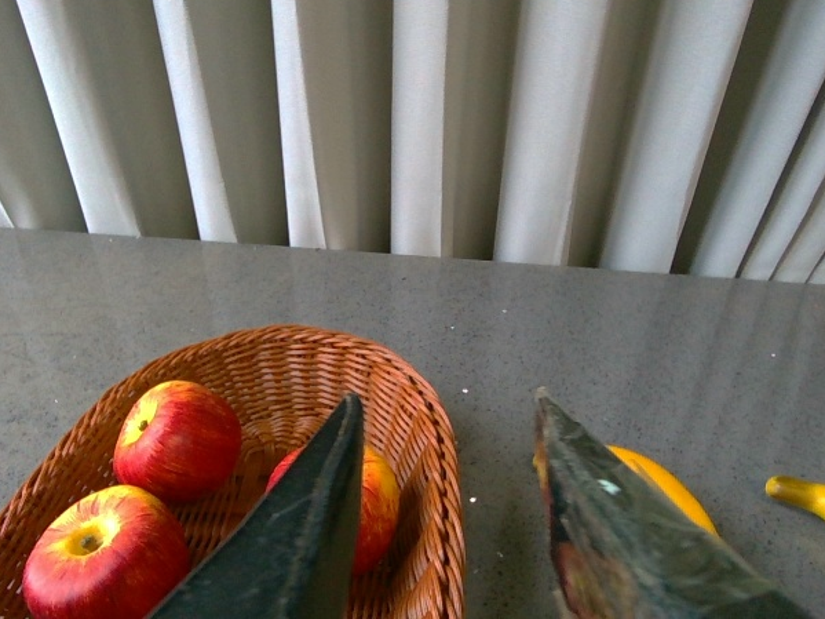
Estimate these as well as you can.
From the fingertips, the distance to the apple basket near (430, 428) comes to 24.3 cm.
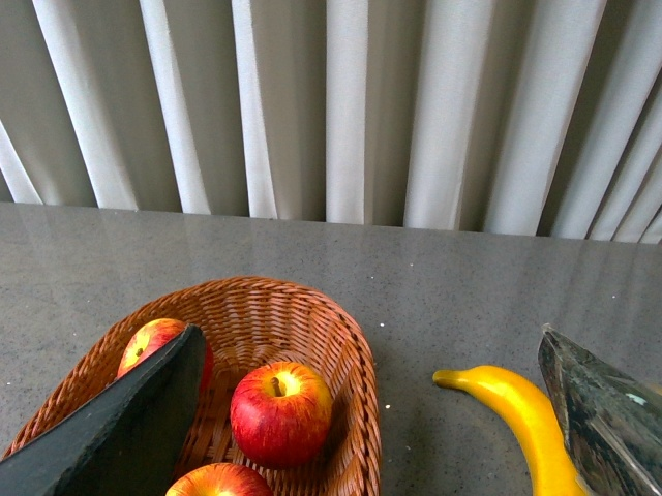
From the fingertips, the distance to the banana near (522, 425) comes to 29.9 cm.
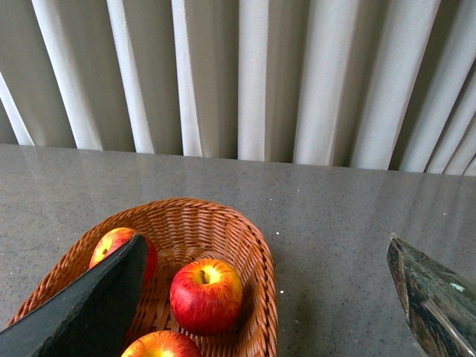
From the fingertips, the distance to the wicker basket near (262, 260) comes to 23.5 cm.
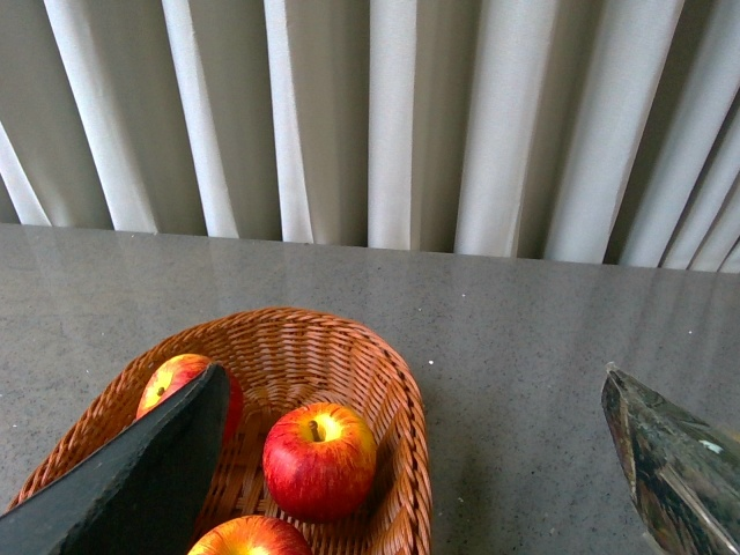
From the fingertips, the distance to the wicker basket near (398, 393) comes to 24.8 cm.
